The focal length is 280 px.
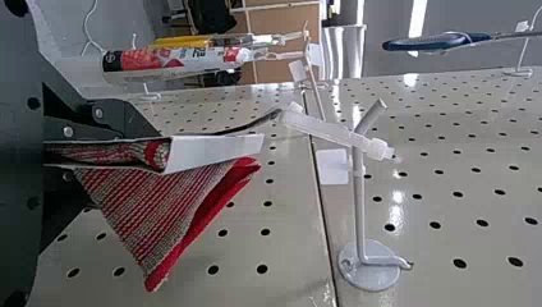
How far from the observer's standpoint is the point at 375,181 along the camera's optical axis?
217 millimetres

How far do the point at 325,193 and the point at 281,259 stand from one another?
0.219ft

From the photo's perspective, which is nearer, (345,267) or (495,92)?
(345,267)

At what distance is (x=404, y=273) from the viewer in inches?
5.78

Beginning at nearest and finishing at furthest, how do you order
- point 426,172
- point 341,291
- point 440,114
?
point 341,291, point 426,172, point 440,114

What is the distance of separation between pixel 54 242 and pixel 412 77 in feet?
1.586

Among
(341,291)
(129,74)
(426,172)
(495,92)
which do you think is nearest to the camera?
(341,291)

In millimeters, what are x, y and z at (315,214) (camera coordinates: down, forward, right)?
(43, 193, 28)

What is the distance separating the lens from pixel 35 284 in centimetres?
15.9

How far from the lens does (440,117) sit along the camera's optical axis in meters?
0.305

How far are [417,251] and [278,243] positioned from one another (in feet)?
0.266

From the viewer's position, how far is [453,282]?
5.50 inches

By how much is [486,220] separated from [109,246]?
24.1 centimetres

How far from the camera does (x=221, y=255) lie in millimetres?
168

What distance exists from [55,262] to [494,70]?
1.921 ft

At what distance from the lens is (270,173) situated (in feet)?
0.788

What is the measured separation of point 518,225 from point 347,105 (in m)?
0.229

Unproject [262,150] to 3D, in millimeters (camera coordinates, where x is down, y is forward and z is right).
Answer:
(-2, 275, -13)

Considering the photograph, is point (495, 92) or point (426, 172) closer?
point (426, 172)

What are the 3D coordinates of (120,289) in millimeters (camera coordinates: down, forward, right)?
(77, 153, -86)

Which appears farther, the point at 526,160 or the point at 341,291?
the point at 526,160

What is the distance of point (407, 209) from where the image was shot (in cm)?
18.7

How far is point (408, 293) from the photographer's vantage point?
0.137m
